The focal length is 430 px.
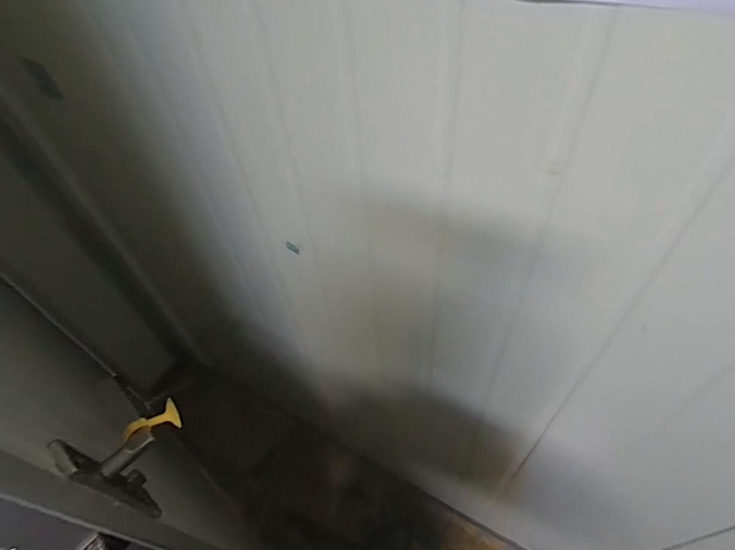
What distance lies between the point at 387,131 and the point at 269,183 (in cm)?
21.1

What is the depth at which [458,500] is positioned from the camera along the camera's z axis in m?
1.23

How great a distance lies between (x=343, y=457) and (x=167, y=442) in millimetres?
522

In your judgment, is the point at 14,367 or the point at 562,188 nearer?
the point at 562,188

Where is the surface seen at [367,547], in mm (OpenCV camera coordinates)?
(1, 779, 1230)

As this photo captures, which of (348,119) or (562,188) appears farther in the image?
(348,119)

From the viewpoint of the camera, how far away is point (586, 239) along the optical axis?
39.5 centimetres

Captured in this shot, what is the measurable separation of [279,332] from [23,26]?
0.81m

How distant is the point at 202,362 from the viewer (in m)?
1.53

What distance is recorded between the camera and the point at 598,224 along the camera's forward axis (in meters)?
0.38

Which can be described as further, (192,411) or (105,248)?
(192,411)

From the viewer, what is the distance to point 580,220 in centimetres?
38.6

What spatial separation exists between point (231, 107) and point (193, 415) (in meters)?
1.30

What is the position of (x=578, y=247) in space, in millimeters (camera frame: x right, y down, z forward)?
(199, -26, 406)

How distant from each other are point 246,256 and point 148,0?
410 mm

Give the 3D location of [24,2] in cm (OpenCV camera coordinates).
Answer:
(-69.5, -55.2, 87.2)

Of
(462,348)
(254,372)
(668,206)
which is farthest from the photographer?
(254,372)

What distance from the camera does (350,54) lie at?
38.8 centimetres

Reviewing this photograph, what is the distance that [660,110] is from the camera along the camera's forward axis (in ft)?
0.97

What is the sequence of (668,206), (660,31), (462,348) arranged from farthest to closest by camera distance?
(462,348) → (668,206) → (660,31)

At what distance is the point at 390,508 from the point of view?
127.8 cm

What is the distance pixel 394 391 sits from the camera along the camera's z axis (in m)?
0.85

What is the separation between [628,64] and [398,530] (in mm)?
1301
